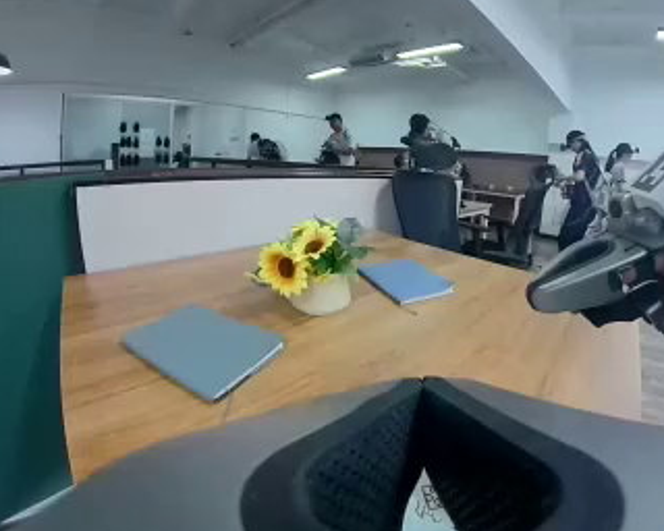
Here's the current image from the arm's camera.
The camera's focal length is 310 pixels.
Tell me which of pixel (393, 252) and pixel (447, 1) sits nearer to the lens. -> pixel (393, 252)
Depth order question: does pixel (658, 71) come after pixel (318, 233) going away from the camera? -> yes
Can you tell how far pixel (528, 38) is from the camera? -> about 2.133 m
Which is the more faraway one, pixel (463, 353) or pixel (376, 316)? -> pixel (376, 316)
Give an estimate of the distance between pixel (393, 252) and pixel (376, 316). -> about 0.425 m
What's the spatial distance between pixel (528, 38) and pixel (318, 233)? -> about 3.237 m
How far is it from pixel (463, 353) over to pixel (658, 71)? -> about 5.409 m
